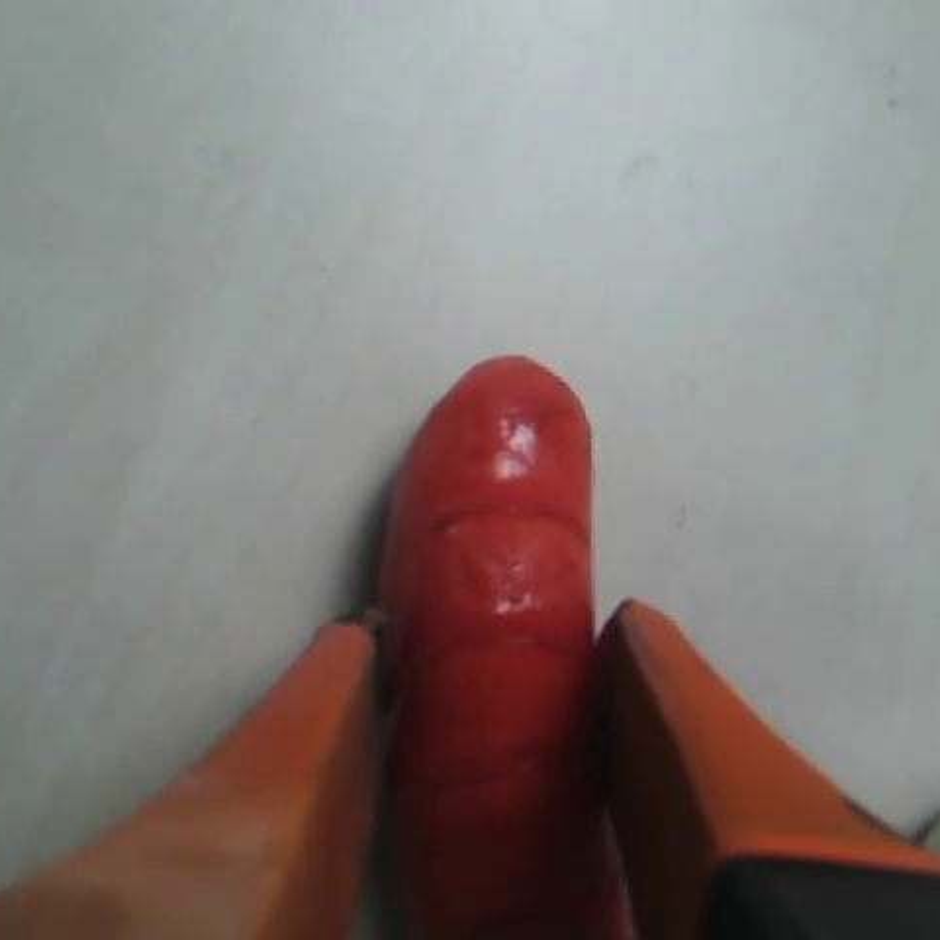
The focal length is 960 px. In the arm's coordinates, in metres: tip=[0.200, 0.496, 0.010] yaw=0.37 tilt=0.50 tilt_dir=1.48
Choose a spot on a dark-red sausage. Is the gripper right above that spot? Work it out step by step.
Dark-red sausage: pixel (486, 588)
Spot straight below the gripper: (500, 682)
Error right in the image ≈ -0.006 m
Error up in the image ≈ 0.012 m
Image right, in the arm's axes = (cos(yaw), sin(yaw)) = (cos(0.37), sin(0.37)) = (0.932, 0.362)
Image up, in the arm's axes = (-sin(yaw), cos(yaw)) = (-0.362, 0.932)
Move = error right × image right + error up × image up = -0.006 × (0.932, 0.362) + 0.012 × (-0.362, 0.932) = (-0.010, 0.009) m
Goal = tip + move = (0.200, 0.496) + (-0.010, 0.009) = (0.190, 0.505) m
Length of the move = √((-0.010)² + 0.009²) = 0.013 m
Lined up (within 0.02 m)? 0.013 < 0.02, so yes
